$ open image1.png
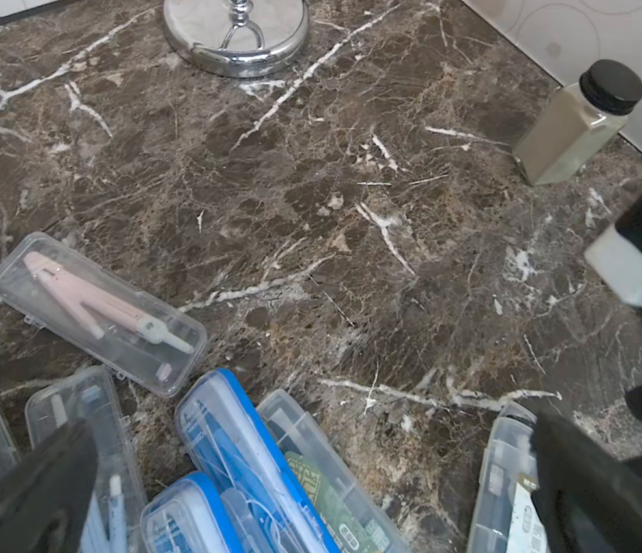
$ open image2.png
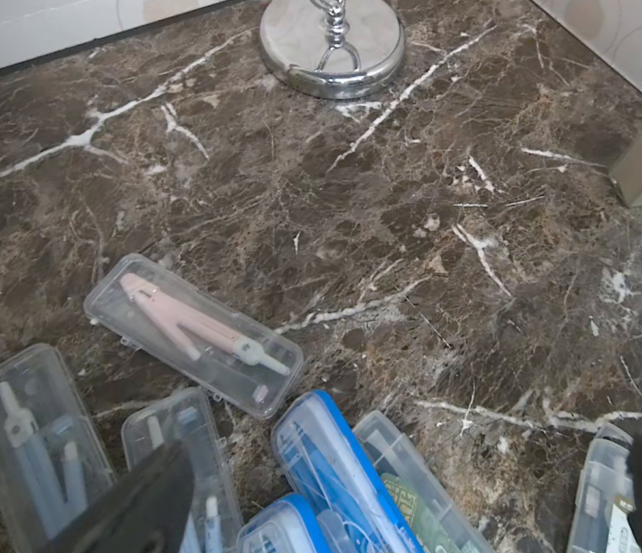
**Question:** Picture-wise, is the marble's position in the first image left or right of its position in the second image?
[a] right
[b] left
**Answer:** b

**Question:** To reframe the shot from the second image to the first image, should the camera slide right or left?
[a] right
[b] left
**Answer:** a

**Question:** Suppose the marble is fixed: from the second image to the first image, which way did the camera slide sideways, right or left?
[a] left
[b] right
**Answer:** b

